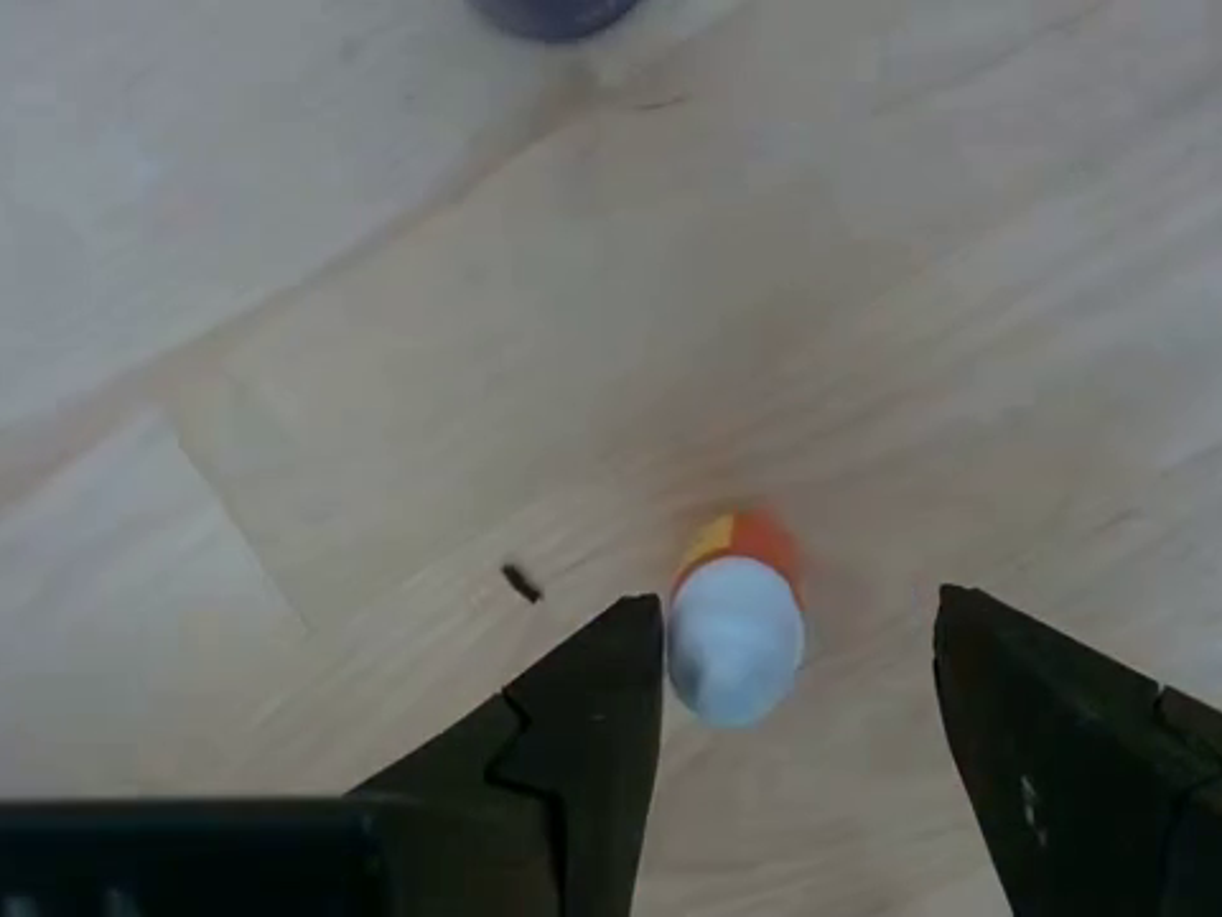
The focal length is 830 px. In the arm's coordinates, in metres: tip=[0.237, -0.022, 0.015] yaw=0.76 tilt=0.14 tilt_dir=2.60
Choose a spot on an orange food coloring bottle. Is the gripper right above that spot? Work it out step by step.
Orange food coloring bottle: pixel (739, 625)
Going straight down, the gripper lands at: (790, 610)
Error right in the image ≈ -0.006 m
Error up in the image ≈ 0.002 m
Image right, in the arm's axes = (cos(yaw), sin(yaw)) = (cos(0.76), sin(0.76)) = (0.725, 0.689)
Image up, in the arm's axes = (-sin(yaw), cos(yaw)) = (-0.689, 0.725)
Move = error right × image right + error up × image up = -0.006 × (0.725, 0.689) + 0.002 × (-0.689, 0.725) = (-0.006, -0.003) m
New position = tip + move = (0.237, -0.022) + (-0.006, -0.003) = (0.231, -0.025) m
Length of the move = √((-0.006)² + (-0.003)²) = 0.007 m
Lined up (within 0.02 m)? 0.007 < 0.02, so yes
